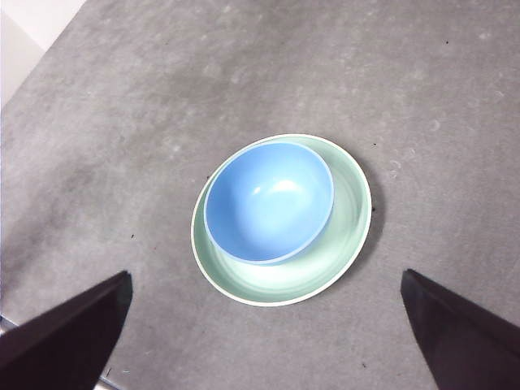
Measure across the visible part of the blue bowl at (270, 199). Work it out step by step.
Actual size ≈ 13.3 cm
Edge pixels: (231, 255), (308, 147)
Apparent size = sqrt((308 - 231)^2 + (255 - 147)^2) = 133 px
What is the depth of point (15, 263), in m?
0.52
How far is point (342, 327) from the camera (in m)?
0.34
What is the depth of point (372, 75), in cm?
46.0
